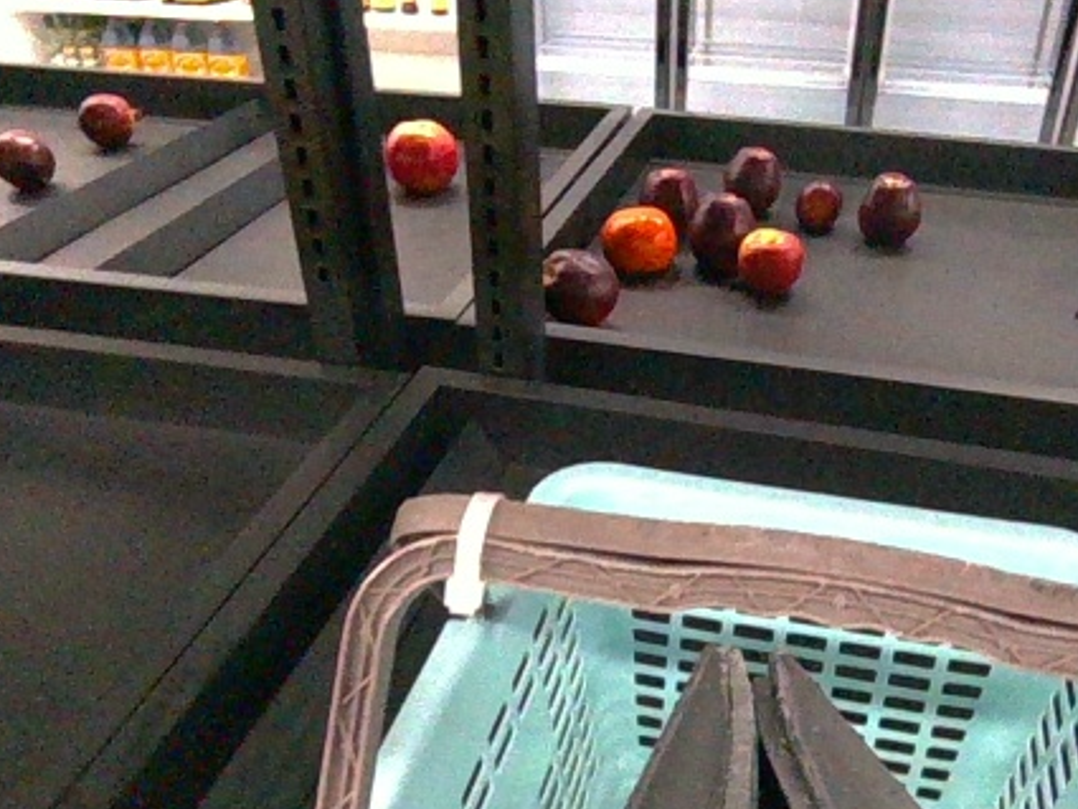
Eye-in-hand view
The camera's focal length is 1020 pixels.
distance camera to the handle at pixel (607, 559):
29.1 centimetres
the orange-red fruit at pixel (769, 254) - width:
6.9 centimetres
the orange-red fruit at pixel (769, 254) depth from viewpoint:
110.2 centimetres
